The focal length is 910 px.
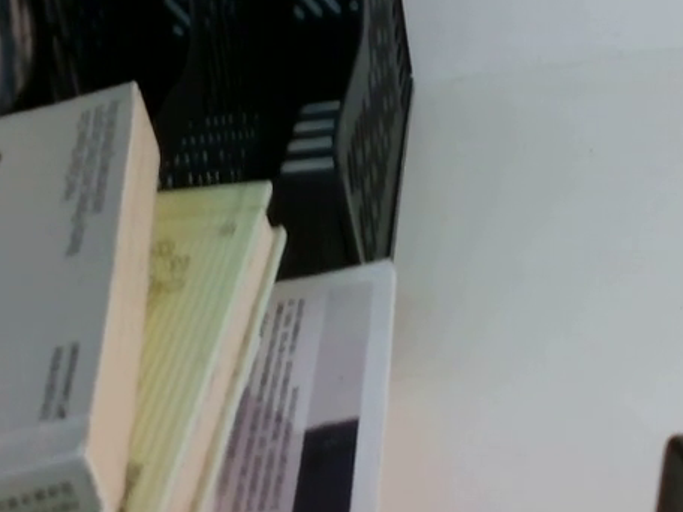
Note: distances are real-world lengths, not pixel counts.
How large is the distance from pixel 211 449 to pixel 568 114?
1.227ft

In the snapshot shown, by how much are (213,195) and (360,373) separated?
84 mm

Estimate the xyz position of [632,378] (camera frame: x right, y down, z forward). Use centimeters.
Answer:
(12.0, 5.0, 37.3)

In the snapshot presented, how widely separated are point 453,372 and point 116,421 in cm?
19.9

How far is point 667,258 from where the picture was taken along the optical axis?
427 millimetres

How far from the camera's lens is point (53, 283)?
25.2 cm

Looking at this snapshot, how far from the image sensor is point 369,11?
45.3 centimetres

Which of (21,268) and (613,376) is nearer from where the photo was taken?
(21,268)

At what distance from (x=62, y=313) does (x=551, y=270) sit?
0.864ft

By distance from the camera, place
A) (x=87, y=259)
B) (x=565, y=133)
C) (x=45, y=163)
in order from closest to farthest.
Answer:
(x=87, y=259) < (x=45, y=163) < (x=565, y=133)

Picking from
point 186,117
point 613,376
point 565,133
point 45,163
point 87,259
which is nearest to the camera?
point 87,259

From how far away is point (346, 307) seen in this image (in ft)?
1.195

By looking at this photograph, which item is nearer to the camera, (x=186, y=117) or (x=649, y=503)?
(x=649, y=503)

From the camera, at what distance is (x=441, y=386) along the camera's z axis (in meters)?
0.391

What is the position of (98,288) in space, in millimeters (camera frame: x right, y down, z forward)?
(-65, 9, 245)

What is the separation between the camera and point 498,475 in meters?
0.349

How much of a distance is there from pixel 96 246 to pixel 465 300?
8.52 inches

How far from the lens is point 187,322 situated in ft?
0.871

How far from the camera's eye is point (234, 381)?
27.0 cm

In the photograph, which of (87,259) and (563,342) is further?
(563,342)

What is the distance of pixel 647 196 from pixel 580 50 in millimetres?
169

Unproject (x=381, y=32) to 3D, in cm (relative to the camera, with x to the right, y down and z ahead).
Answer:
(2.2, -12.1, 49.3)

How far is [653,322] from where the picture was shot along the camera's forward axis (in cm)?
39.6
